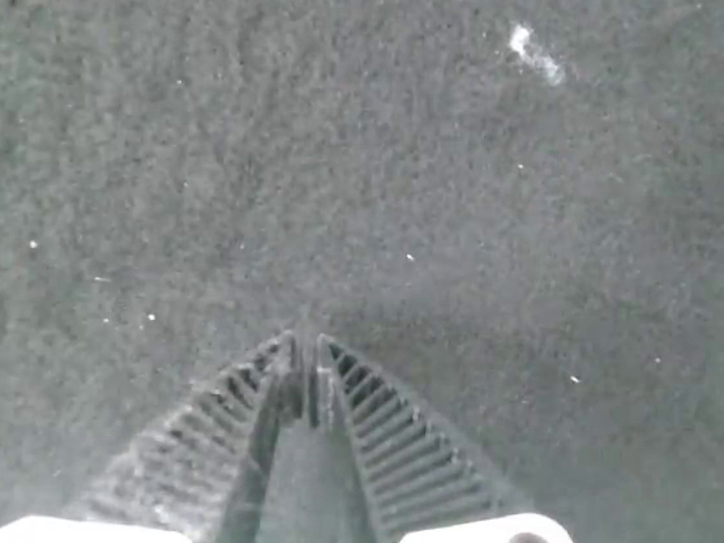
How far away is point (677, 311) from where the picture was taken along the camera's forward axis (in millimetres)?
131

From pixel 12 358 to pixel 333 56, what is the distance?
0.324 ft

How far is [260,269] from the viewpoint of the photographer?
131 mm

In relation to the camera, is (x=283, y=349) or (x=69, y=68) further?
(x=69, y=68)

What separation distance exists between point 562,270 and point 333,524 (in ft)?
0.248

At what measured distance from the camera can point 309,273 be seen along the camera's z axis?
0.131 meters

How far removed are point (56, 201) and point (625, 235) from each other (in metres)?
0.126

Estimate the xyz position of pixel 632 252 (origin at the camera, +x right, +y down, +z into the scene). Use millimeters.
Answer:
(59, -4, 132)

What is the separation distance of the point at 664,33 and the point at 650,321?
0.065 meters

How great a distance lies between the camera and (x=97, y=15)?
136 millimetres

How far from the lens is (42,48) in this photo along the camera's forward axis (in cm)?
13.6

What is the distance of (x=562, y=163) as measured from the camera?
0.437ft

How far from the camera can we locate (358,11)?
0.137m

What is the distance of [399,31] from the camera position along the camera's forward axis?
13.6 cm

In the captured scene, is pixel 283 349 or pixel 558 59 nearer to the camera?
pixel 283 349

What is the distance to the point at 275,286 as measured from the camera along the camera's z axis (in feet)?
0.428

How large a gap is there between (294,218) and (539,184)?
0.055 m

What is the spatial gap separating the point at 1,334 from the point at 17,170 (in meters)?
0.037

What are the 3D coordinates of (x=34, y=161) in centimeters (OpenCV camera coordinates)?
(-7.4, -2.5, 13.2)

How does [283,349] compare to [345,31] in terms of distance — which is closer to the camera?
[283,349]

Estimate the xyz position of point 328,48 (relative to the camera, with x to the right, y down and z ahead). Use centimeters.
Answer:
(-0.8, -5.1, 13.5)
